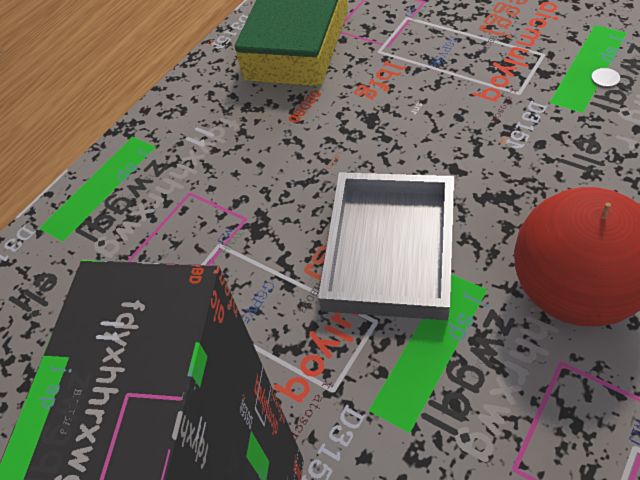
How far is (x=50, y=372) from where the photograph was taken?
0.552ft

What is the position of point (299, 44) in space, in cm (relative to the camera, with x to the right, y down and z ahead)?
(-1.6, -14.9, 48.4)

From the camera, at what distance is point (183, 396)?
0.526 ft

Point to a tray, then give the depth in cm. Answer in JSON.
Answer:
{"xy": [389, 246], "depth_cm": 40.5}

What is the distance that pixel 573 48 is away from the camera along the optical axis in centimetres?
49.9

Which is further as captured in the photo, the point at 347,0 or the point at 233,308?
the point at 347,0

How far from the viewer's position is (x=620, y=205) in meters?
0.324

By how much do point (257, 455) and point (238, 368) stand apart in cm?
4.8

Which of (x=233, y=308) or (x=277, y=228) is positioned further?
(x=277, y=228)

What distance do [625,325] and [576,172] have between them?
0.116 meters

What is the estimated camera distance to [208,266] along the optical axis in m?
0.183

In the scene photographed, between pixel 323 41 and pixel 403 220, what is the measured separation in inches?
6.71

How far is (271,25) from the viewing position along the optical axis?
0.502 m

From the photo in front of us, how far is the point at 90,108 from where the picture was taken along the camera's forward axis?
5.201 feet

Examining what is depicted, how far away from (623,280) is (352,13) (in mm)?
351

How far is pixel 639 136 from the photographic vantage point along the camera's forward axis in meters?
0.439

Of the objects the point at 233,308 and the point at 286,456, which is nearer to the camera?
the point at 233,308

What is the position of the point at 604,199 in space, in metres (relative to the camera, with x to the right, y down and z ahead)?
(0.147, -0.021, 0.327)
